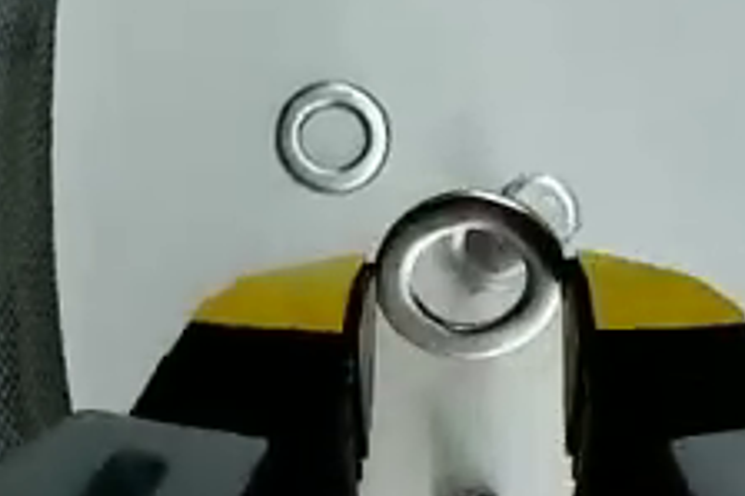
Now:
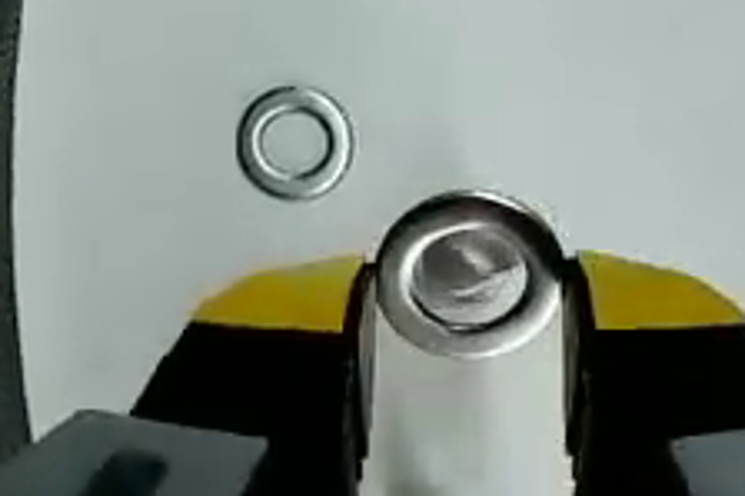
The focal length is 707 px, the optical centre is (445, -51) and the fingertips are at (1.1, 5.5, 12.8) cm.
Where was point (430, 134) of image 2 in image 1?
[463, 129]
